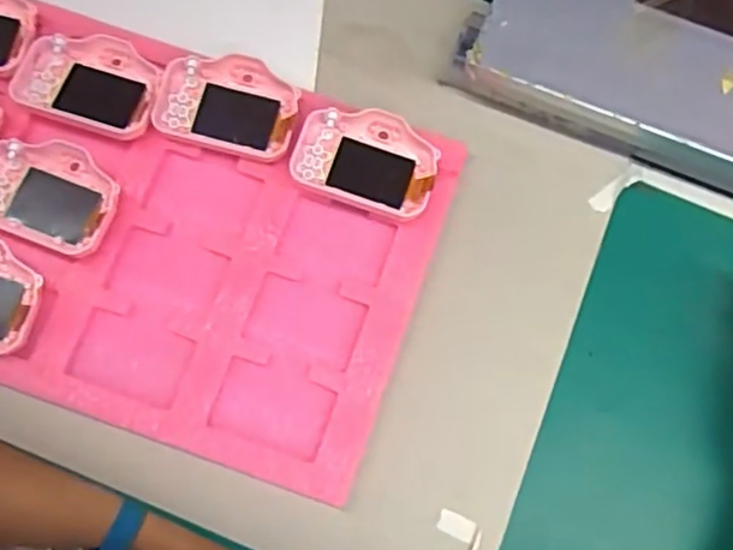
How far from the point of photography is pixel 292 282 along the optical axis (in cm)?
42.2

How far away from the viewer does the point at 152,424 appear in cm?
40.0

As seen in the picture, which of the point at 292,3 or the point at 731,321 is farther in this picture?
the point at 292,3

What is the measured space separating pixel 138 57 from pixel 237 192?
0.107m

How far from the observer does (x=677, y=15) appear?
0.437 metres

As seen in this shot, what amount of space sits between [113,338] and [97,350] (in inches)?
0.42

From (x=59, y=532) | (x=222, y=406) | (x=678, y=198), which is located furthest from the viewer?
(x=59, y=532)

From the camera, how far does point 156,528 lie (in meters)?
0.506

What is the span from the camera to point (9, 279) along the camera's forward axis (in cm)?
41.6

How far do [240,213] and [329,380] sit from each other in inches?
4.53

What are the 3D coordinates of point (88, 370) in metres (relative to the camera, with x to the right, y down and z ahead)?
(-0.158, 0.054, 0.405)

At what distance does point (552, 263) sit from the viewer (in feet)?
1.469

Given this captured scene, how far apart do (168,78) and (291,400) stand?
212 mm

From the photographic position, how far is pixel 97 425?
1.328ft

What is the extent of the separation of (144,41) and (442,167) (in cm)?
20.5

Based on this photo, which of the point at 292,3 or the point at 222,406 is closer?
the point at 222,406

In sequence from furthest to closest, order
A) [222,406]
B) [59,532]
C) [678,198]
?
1. [59,532]
2. [678,198]
3. [222,406]

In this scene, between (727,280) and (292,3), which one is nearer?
(727,280)

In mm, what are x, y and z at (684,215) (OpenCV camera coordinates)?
(197, -37, 443)

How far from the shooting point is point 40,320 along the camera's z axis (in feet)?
1.353

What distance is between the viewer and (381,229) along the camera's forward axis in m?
0.433

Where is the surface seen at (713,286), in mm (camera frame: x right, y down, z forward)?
(210, 7, 432)

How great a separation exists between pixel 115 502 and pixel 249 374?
179 mm
